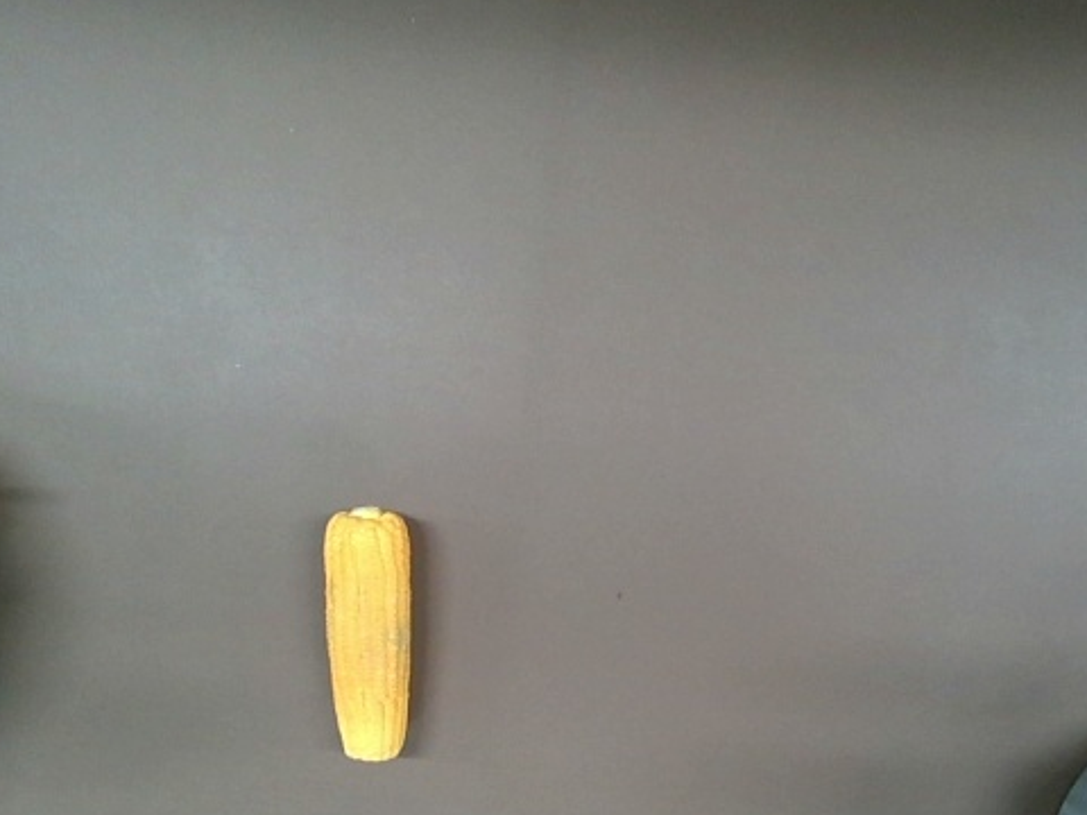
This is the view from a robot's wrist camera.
- How long do you think the corn is in centimeters?
- 15.4 cm
- Does the corn fit in 7 cm of space side to side? (yes/no)
- yes
- Range to the corn in centimeters?
- 51.4 cm
